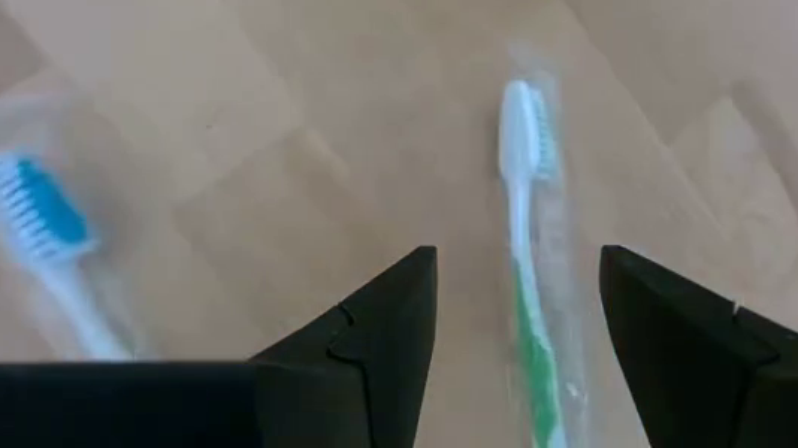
Q1. The blue-bristled toothbrush seen at (45,233) vs. the wrapped green-handled toothbrush seen at (525,233) — which is nearer the gripper?
A1. the wrapped green-handled toothbrush

